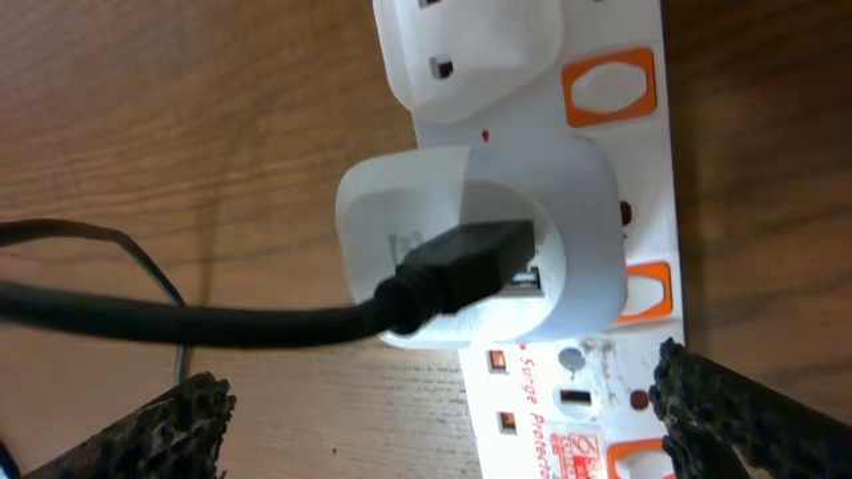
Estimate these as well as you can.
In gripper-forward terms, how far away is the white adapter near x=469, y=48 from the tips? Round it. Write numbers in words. Two inches.
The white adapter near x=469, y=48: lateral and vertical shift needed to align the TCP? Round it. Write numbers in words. Right by zero inches; up by three inches.
